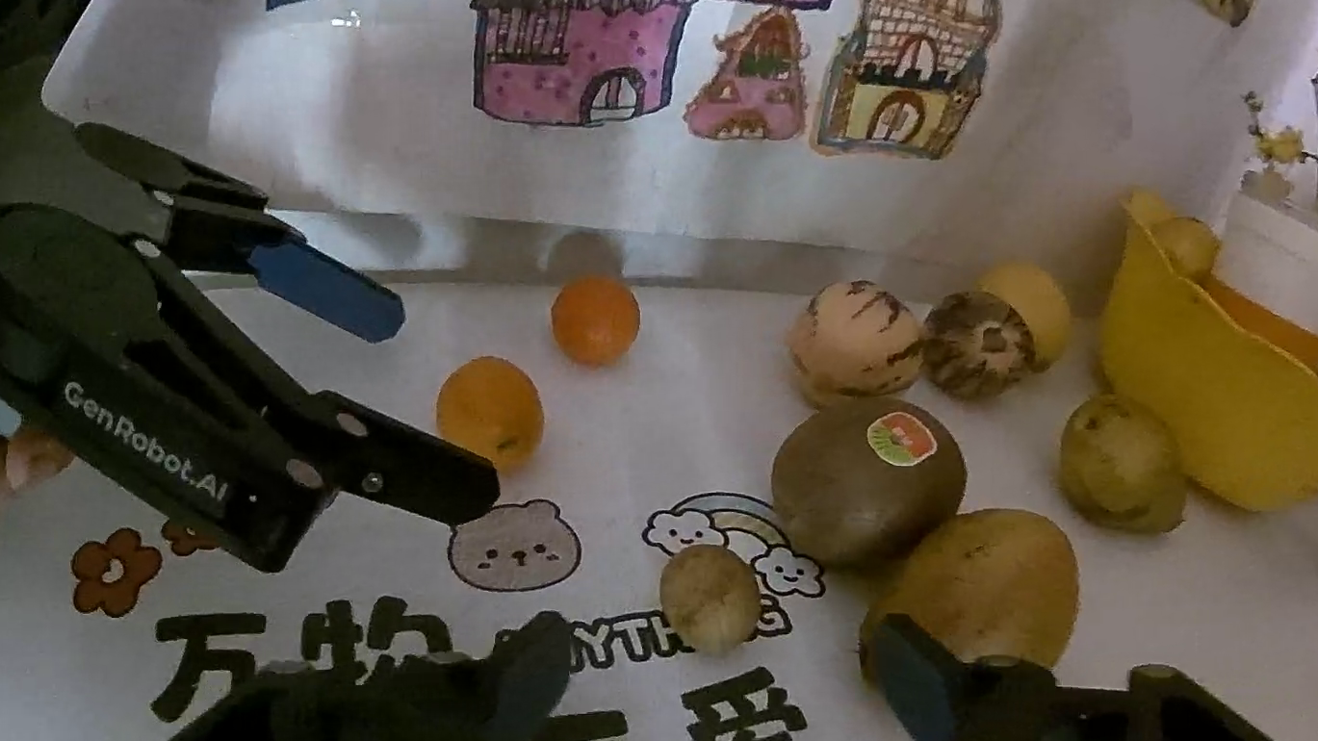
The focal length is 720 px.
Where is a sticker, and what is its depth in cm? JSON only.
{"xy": [584, 7], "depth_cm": 21.4}
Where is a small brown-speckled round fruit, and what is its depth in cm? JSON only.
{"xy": [981, 350], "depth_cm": 30.1}
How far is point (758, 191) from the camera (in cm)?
28.8
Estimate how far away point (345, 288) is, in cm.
20.6
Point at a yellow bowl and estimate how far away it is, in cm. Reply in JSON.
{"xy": [1264, 437], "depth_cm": 27.1}
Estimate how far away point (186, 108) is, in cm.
18.4
